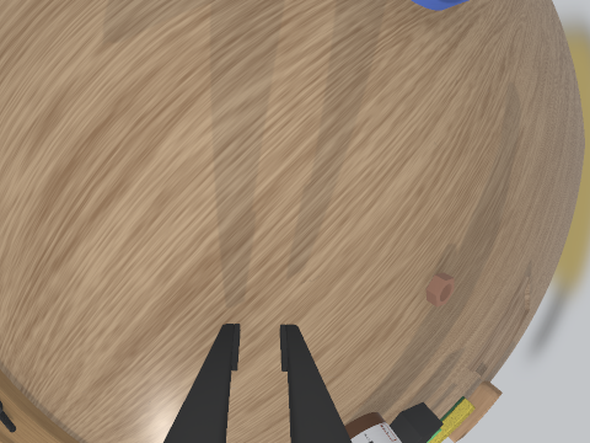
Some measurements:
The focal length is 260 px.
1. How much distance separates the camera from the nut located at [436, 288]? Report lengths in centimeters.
14.6
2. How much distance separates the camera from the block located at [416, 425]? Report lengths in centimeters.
19.0
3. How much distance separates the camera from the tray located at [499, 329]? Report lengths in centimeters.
25.4
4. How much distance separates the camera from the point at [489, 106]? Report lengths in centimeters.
14.4
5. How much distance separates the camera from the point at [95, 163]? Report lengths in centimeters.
6.9
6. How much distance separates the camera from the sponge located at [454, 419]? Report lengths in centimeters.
29.3
